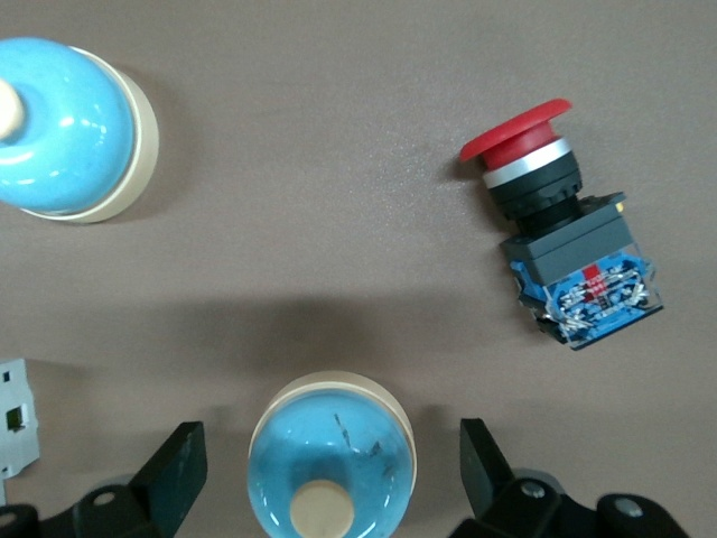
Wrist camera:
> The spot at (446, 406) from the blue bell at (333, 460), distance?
55 millimetres or so.
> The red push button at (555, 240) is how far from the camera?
The red push button at (555, 240) sits about 138 millimetres away.
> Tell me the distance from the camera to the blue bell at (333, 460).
Somewhere near 137 millimetres.
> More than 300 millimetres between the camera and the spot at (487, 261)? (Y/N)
N
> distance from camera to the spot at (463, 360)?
I'd estimate 170 millimetres.
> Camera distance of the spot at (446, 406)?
171 millimetres or so.
